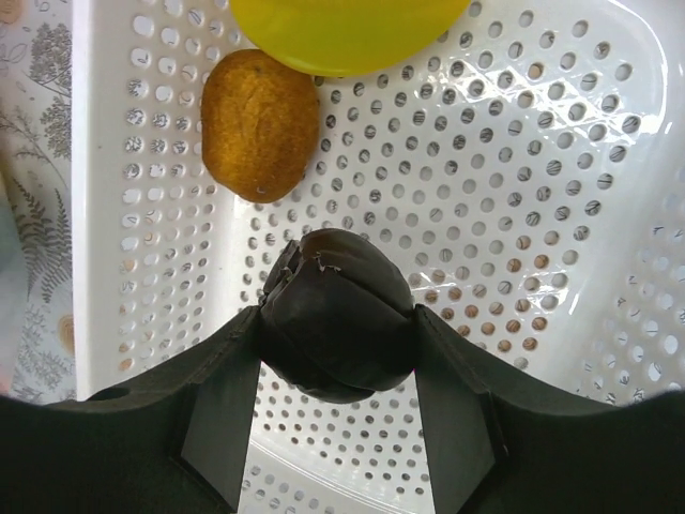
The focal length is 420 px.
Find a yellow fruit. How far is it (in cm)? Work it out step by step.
Position in the image: (260, 104)
Edges: (260, 50), (260, 202)
Size in pixels = 202 - 50 = 152 px
Physical size ≈ 6.6 cm
Depth = focal length * physical size / size in pixels = 420 * 6.6 / 152 = 18.2 cm
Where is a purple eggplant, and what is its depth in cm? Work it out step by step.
Position in the image: (336, 337)
Edges: (333, 401), (347, 232)
Size in pixels = sqrt((347 - 333)^2 + (401 - 232)^2) = 170 px
Physical size ≈ 5.4 cm
Depth = focal length * physical size / size in pixels = 420 * 5.4 / 170 = 13.3 cm
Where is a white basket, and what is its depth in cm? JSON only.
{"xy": [507, 161], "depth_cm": 19.1}
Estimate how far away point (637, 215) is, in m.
0.17
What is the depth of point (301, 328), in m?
0.12
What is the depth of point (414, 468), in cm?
25.5
